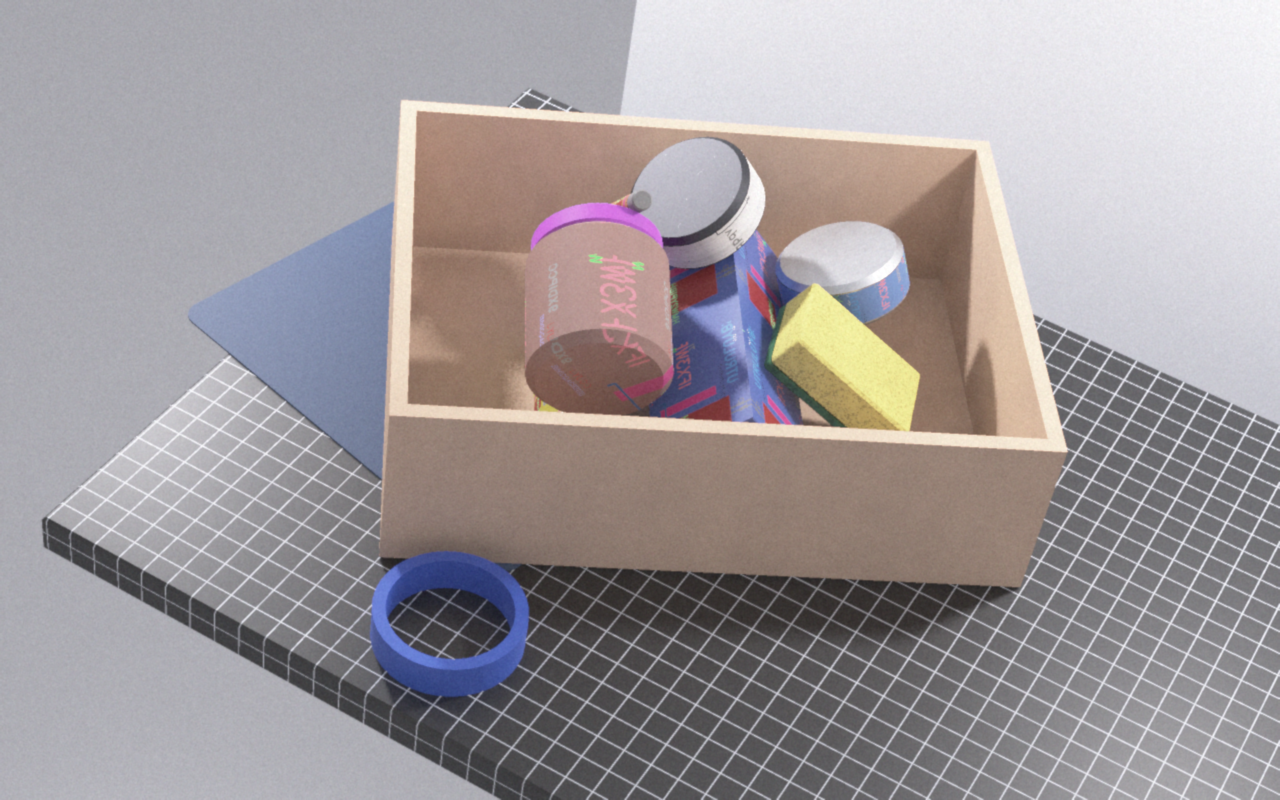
Roughly how far is the can @ (847, 268) from the jar @ (598, 311) in the actual scene?
0.21 m
Please report the distance between the lens and the can @ (847, 268).
1.54 m
In this picture, how far from the camera is the sponge @ (840, 365)?
1.47 m
The jar @ (598, 311) is how far from the camera?
1.40 m
What is the distance between the camera and pixel (73, 25)?
3.08 m
Using depth, how far is pixel (785, 415) from the sponge @ (840, 365)?
0.05 m
